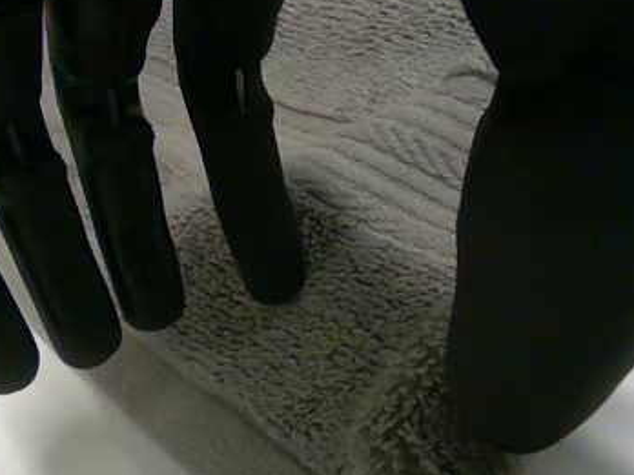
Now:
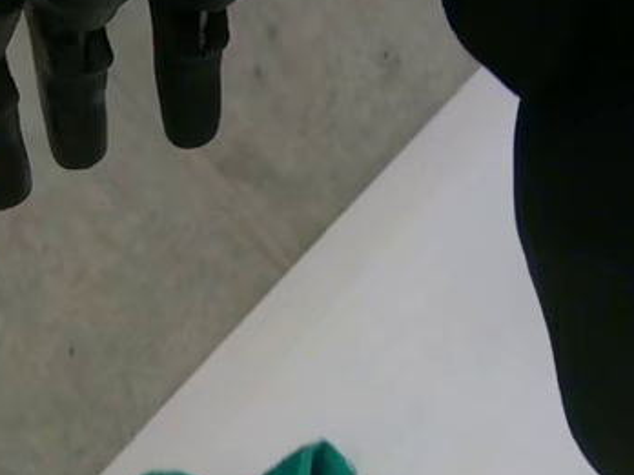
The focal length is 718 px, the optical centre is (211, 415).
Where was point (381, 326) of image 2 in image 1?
out of view
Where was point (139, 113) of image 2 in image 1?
out of view
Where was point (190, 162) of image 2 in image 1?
out of view
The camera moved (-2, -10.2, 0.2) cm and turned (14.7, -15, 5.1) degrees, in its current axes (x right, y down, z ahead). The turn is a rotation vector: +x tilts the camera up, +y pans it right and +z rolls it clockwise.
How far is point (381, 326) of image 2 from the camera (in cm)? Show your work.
Same point in image 1: out of view, so can't triangulate
Depth by eye ~ 44.7 cm
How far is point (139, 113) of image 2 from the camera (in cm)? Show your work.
Same point in image 1: out of view, so can't triangulate
Depth by eye ~ 64.5 cm
